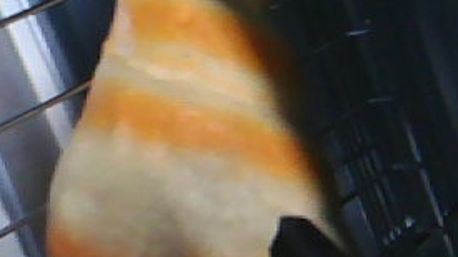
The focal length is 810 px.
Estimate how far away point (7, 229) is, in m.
0.230
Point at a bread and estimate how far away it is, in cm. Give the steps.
Position in the image: (184, 164)
Edge pixels: (50, 223), (313, 164)
Span in pixels = √((313 − 50)² + (223 − 164)²) = 270 px
Real span ≈ 6.3 cm
Distance = focal length × real span ÷ span in pixels = 810 × 6.3 ÷ 270 = 18.9 cm
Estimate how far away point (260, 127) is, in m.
0.186
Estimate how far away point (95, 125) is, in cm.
19.1
